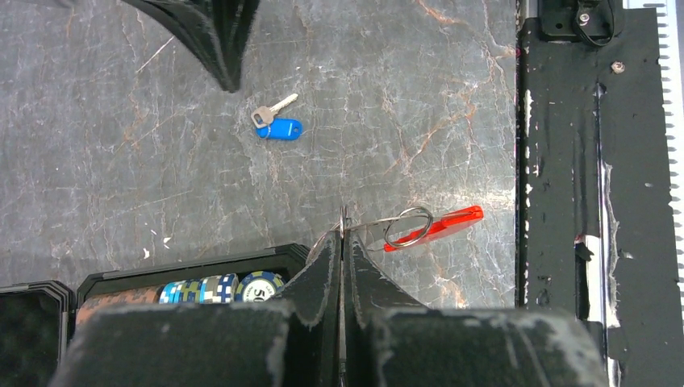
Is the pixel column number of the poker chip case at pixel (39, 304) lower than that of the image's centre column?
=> yes
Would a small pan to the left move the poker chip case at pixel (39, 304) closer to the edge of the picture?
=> no
